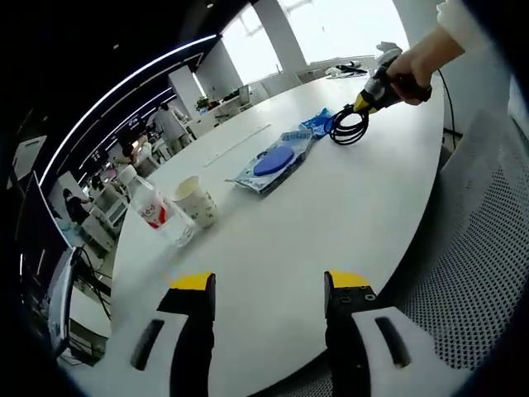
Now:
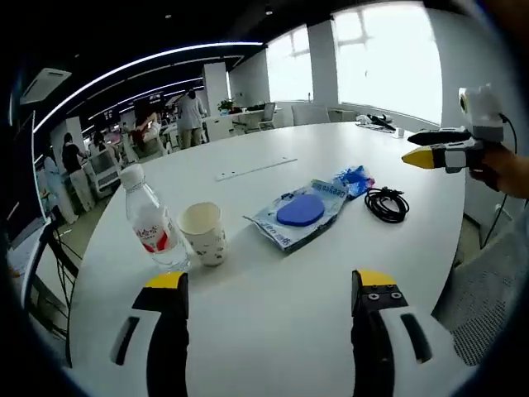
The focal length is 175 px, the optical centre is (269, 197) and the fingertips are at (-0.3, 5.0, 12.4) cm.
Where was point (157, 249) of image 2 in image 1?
[160, 223]
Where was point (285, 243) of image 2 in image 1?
[260, 187]
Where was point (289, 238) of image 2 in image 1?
[264, 183]
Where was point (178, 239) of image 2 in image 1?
[174, 211]
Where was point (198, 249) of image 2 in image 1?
[191, 213]
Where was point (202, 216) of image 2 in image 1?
[186, 186]
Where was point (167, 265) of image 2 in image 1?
[177, 240]
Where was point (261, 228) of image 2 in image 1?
[239, 183]
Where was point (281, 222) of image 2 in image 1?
[257, 175]
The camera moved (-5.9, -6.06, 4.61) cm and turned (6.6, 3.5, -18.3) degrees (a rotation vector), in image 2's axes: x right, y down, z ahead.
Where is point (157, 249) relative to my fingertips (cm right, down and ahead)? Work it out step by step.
Match in image 1: (160, 223)
Lens distortion: too large to triangulate
Depth by eye: about 18.9 cm
Right of the camera: about -14.8 cm
Down from the camera: about 6.9 cm
From the fingertips = (right, down, depth) - fingertips = (-14.8, 6.9, 18.9) - (-0.3, 5.0, 12.4) = (-14.5, 1.9, 6.5) cm
Is that point where the fingertips would close? no
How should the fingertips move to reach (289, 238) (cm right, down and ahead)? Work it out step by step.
Match in image 1: (264, 183)
Lens distortion: small
With the camera's turn undone = (264, 183) rotated by (-6.6, -3.5, 18.3) degrees = (255, 200)
Disparity in y = 200 - 238 = -38 px
Pixels from centre = 200 - 197 = 3 px
Depth = (focal length * move down - pixels from centre * move ahead) / disparity = (175 * (-6.06) - 3 * 4.61) / (-38) = (-1060.5 - 13.83) / (-38) = -1074.33 / (-38) = 28.3 cm
Right of the camera: about 3.3 cm
Down from the camera: about 6.8 cm
From the fingertips = (right, down, depth) - fingertips = (3.3, 6.8, 28.3) - (-0.3, 5.0, 12.4) = (3.6, 1.8, 15.9) cm
Is that point where the fingertips would close? no
